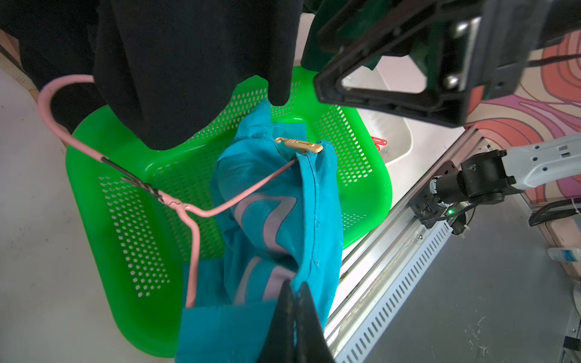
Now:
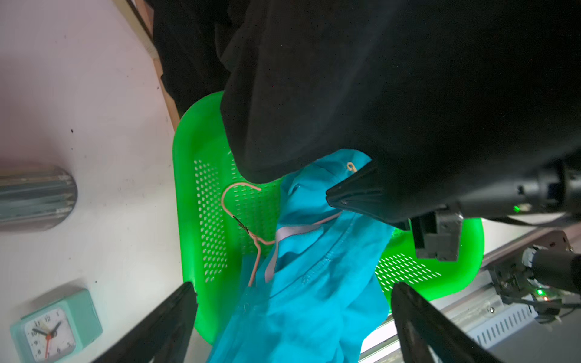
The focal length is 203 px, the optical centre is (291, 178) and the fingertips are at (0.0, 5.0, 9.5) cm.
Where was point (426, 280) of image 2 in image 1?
[355, 223]
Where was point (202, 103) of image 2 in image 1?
[94, 116]
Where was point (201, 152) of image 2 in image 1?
[107, 168]
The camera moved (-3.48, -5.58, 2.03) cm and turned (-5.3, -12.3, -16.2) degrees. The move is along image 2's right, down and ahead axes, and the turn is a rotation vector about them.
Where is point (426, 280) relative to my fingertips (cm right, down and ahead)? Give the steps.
In image 1: (355, 223)
Lens distortion: small
Corrected for the turn = (355, 223) rotated by (5.3, 12.3, 16.2) degrees = (390, 230)
Disparity in y = 230 - 280 = -50 px
Pixels from centre = 230 - 178 = 52 px
Depth = (focal length · move down - pixels from centre · move ahead) / disparity = (203 · (-5.58) - 52 · 2.03) / (-50) = (-1132.74 - 105.56) / (-50) = -1238.3 / (-50) = 24.8 cm
Right of the camera ≈ 16.5 cm
Down from the camera ≈ 11.7 cm
Offset = (right, down, depth) - fingertips = (16.5, 11.7, 24.8) - (0.0, 5.0, 9.5) = (16.5, 6.7, 15.3) cm
Between the fingers? no
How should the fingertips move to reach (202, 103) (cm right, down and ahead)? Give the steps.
In image 1: (94, 116)
Lens distortion: small
Corrected for the turn = (94, 116) rotated by (5.3, 12.3, 16.2) degrees = (182, 65)
Disparity in y = 65 - 103 = -38 px
Pixels from centre = 65 - 178 = -113 px
Depth = (focal length · move down - pixels from centre · move ahead) / disparity = (203 · (-5.58) - (-113) · 2.03) / (-38) = (-1132.74 - (-229.39)) / (-38) = -903.35 / (-38) = 23.8 cm
Right of the camera ≈ -10.4 cm
Down from the camera ≈ -8.2 cm
Offset = (right, down, depth) - fingertips = (-10.4, -8.2, 23.8) - (0.0, 5.0, 9.5) = (-10.4, -13.2, 14.3) cm
Between the fingers? no
